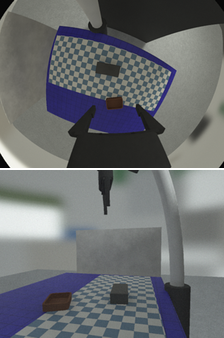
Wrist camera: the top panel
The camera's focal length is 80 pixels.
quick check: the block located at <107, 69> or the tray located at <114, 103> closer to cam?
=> block
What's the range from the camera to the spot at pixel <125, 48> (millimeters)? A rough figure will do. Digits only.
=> 371
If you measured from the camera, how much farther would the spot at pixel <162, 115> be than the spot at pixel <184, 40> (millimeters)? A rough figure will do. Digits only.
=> 457
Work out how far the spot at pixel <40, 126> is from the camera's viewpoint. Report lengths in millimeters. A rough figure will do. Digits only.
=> 1541
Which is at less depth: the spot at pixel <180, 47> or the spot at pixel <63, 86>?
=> spot at pixel <63, 86>
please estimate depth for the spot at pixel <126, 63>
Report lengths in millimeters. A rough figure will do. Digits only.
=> 390
